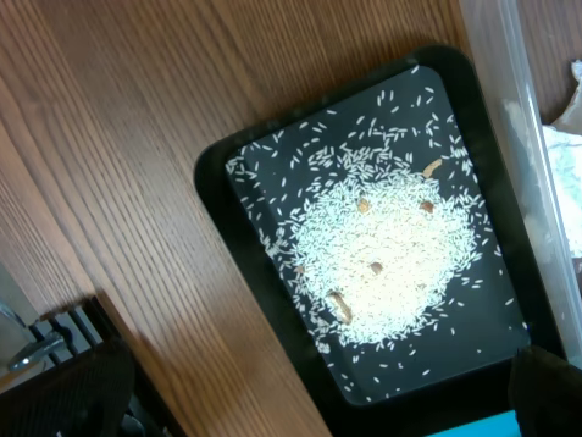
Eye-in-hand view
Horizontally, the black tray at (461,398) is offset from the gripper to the right.
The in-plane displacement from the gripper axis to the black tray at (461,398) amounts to 5 inches to the right and 8 inches down.
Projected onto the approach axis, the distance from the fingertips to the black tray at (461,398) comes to 6 inches.
